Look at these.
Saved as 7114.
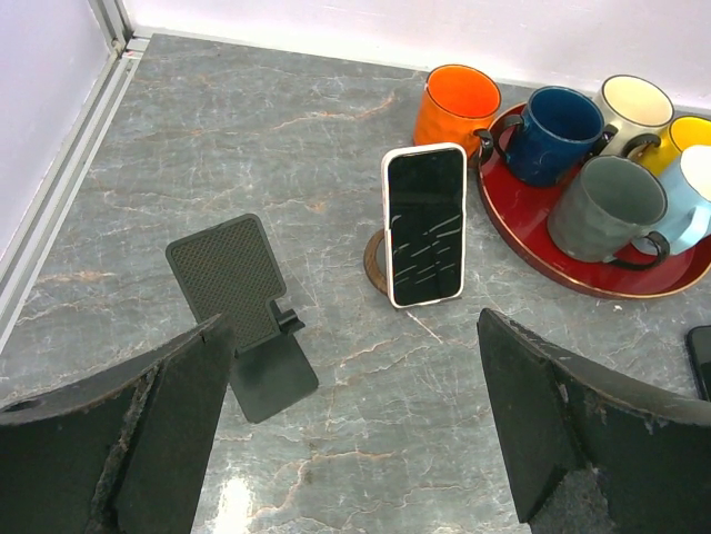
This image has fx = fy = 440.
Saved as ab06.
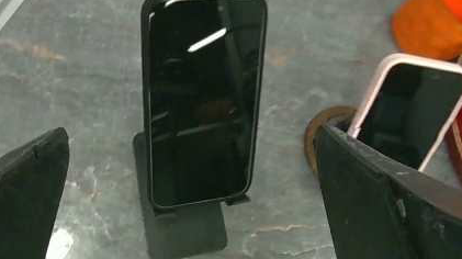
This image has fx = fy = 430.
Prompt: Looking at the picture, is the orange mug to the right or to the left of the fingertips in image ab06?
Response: Right.

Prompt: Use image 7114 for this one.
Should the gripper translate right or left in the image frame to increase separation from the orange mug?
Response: Left.

